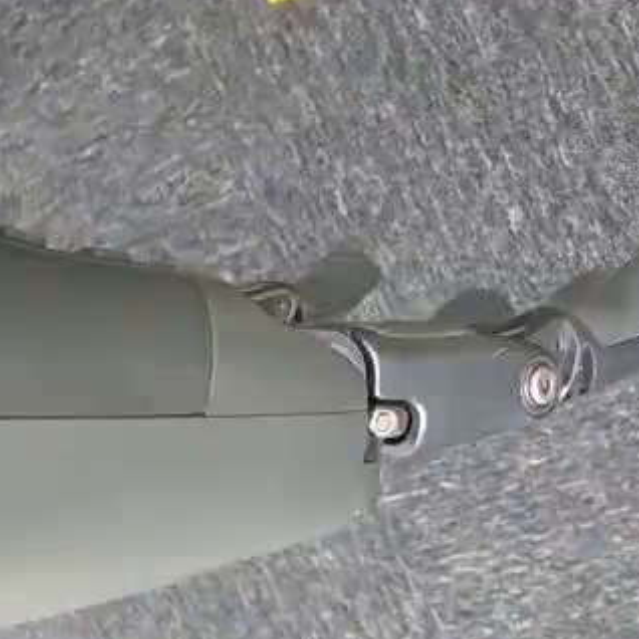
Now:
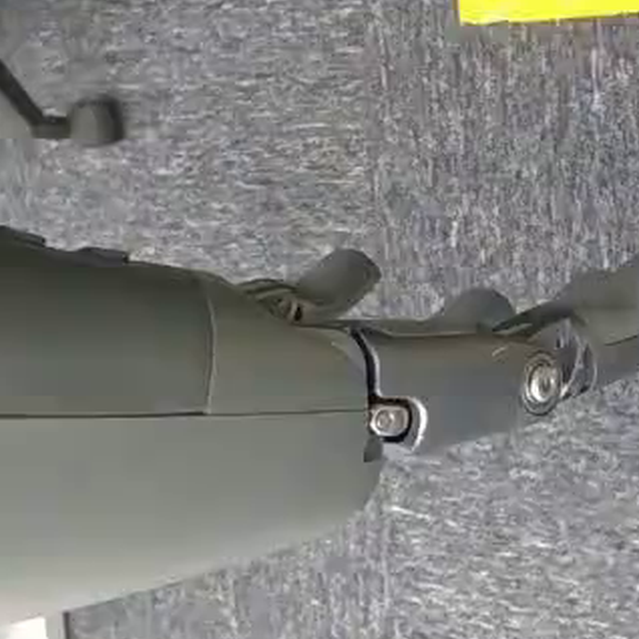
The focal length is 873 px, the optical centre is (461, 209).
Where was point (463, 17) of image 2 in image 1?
out of view
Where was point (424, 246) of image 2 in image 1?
[318, 226]
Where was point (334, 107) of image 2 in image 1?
[183, 135]
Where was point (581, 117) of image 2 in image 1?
[413, 39]
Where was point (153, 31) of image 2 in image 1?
out of view
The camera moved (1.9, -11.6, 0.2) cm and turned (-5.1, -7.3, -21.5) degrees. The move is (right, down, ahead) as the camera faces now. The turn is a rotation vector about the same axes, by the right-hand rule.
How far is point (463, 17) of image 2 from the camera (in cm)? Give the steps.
Same point in image 1: out of view, so can't triangulate
Depth ≈ 74.4 cm
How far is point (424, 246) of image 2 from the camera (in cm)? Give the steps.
Same point in image 1: (318, 226)
Lens distortion: small
Without the rotation = (318, 226) rotated by (5.1, 7.3, 21.5) degrees = (446, 117)
Parallax in y = 117 − 246 = -129 px
Pixels from centre = 117 − 209 = -92 px
Depth = (focal length × move down − pixels from centre × move ahead) ÷ parallax = (873 × (-11.6) − (-92) × 0.2) ÷ (-129) = (-10126.8 − (-18.4)) ÷ (-129) = -10108.4 ÷ (-129) = 78.4 cm
